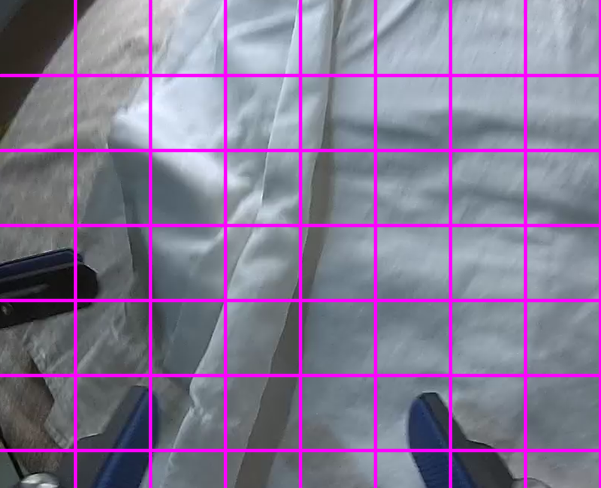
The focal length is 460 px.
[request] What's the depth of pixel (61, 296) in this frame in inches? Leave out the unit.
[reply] 6
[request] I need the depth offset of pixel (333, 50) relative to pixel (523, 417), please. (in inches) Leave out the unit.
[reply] 3
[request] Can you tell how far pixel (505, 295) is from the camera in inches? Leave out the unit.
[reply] 5
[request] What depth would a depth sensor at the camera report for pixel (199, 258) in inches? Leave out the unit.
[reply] 7
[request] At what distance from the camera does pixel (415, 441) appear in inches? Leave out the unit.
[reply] 4
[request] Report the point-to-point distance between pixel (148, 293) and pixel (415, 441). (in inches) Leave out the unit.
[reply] 5
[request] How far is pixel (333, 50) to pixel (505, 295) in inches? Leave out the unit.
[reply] 5
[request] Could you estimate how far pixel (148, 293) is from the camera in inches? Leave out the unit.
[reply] 7
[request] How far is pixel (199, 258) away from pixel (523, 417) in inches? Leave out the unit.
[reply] 5
